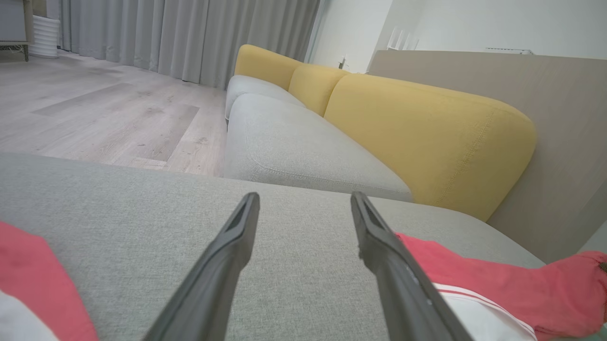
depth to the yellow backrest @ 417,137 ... 0.82m.
